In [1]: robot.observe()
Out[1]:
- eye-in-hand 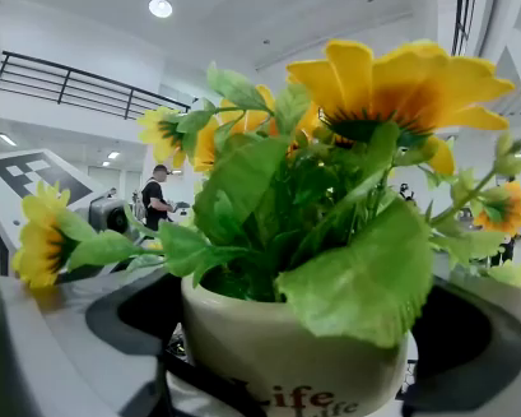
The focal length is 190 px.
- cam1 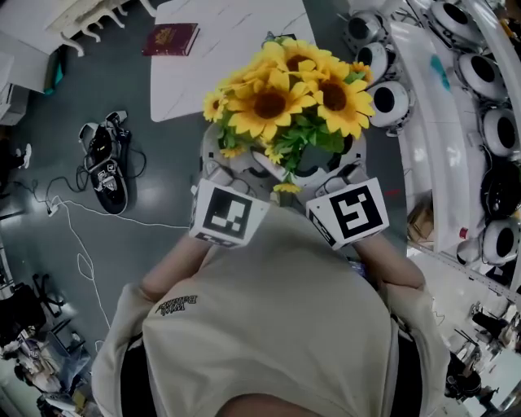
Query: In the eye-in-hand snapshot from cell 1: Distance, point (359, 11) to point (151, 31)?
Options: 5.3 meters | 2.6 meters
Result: 5.3 meters
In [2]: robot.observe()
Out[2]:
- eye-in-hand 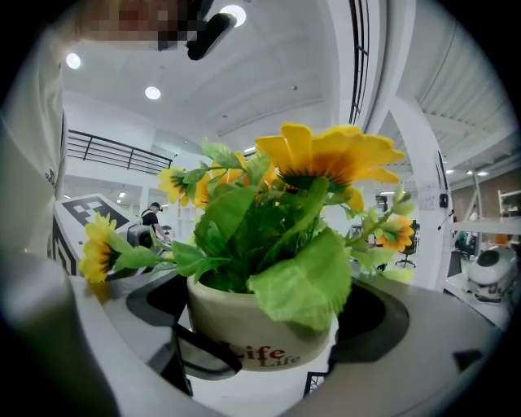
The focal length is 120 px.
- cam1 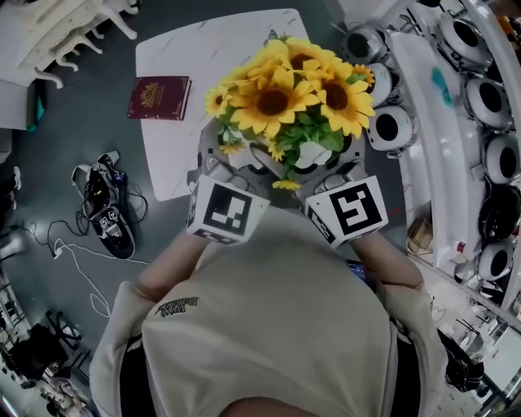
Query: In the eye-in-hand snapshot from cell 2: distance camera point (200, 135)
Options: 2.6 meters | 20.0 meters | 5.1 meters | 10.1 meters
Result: 5.1 meters
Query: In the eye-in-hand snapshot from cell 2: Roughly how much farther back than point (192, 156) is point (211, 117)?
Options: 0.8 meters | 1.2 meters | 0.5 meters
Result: 1.2 meters
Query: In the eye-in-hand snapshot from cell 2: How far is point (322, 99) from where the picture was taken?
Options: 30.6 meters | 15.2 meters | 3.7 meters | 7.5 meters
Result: 3.7 meters
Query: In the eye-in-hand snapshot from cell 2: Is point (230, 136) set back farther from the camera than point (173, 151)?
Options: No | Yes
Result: Yes
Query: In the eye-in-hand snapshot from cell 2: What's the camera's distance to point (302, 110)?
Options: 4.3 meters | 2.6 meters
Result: 4.3 meters
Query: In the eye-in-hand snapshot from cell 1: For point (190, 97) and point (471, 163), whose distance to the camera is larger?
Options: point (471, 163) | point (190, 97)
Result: point (190, 97)
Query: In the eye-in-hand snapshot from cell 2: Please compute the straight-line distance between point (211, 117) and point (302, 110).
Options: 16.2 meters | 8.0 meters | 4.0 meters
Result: 4.0 meters
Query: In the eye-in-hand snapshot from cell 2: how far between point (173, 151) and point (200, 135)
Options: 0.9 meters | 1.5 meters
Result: 1.5 meters
